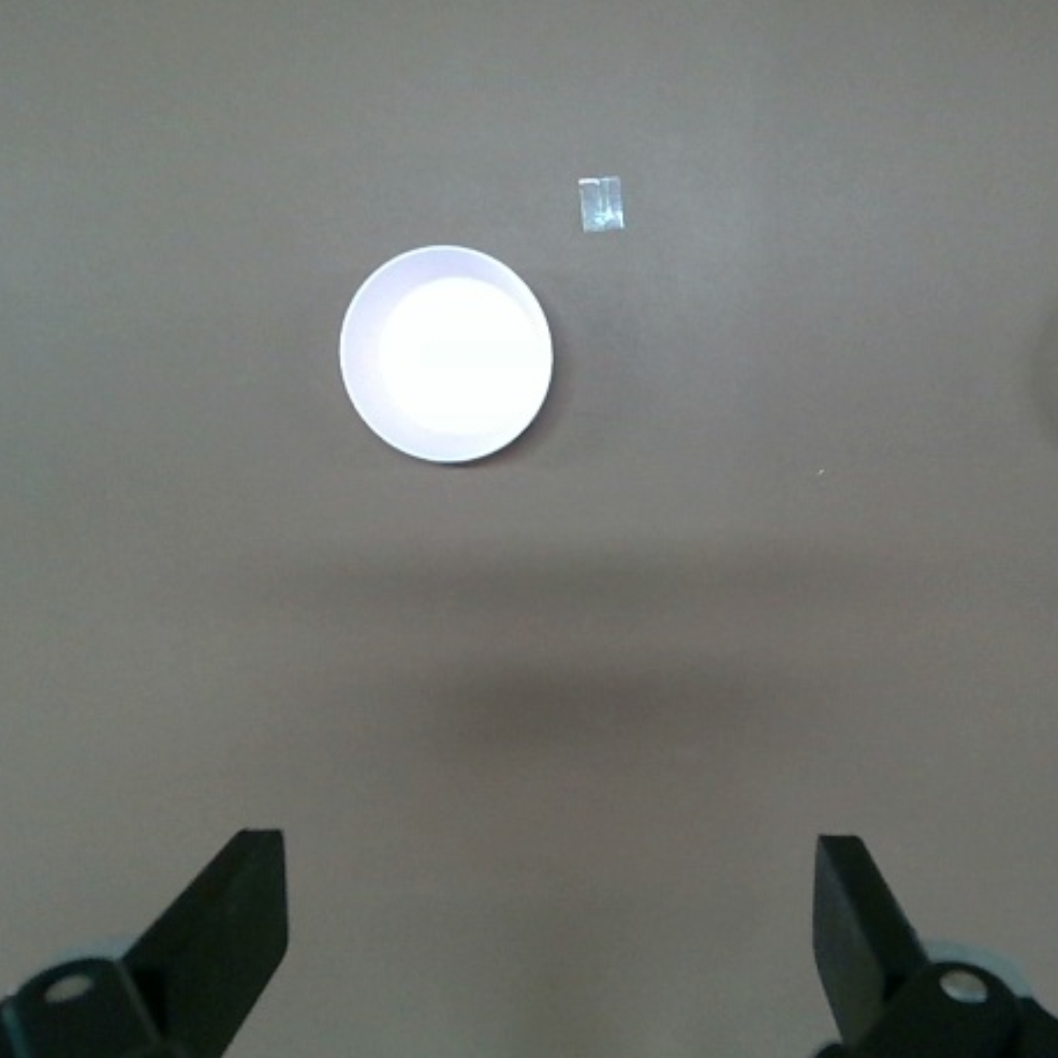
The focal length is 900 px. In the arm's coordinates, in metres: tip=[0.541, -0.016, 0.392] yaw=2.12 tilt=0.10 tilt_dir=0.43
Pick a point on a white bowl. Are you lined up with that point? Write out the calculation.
White bowl: at (447, 346)
Going straight down, the gripper lands at: (602, 494)
Error right in the image ≈ -0.091 m
Error up in the image ≈ 0.092 m
Image right, in the arm's axes = (cos(yaw), sin(yaw)) = (cos(2.12), sin(2.12)) = (-0.522, 0.853)
Image up, in the arm's axes = (-sin(yaw), cos(yaw)) = (-0.853, -0.522)
Move = error right * image right + error up * image up = -0.091 * (-0.522, 0.853) + 0.092 * (-0.853, -0.522) = (-0.031, -0.126) m
Target = tip + move = (0.541, -0.016) + (-0.031, -0.126) = (0.510, -0.142) m
Length of the move = sqrt((-0.031)^2 + (-0.126)^2) = 0.130 m
Lined up (within 0.02 m)? 0.130 >= 0.02, so no
